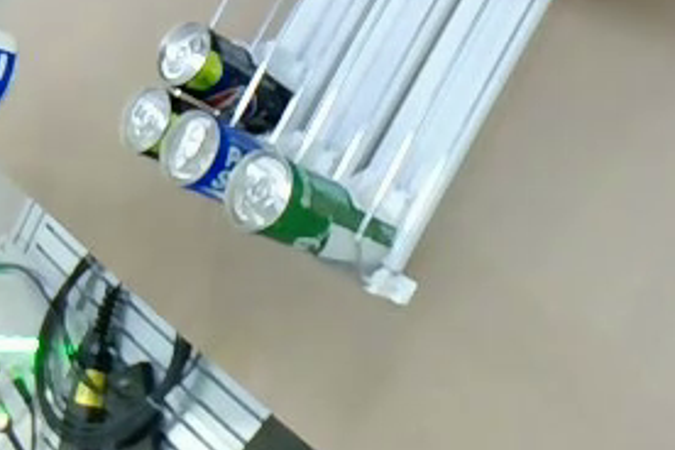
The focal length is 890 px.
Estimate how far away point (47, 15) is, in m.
0.91
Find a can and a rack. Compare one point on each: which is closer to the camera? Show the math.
Can: pixel (201, 150), depth ≈ 55.8 cm
Rack: pixel (397, 30), depth ≈ 68.0 cm
Comparison: 55.8 < 68.0
Closer to the camera: can
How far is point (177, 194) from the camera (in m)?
0.76
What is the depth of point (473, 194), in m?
0.63
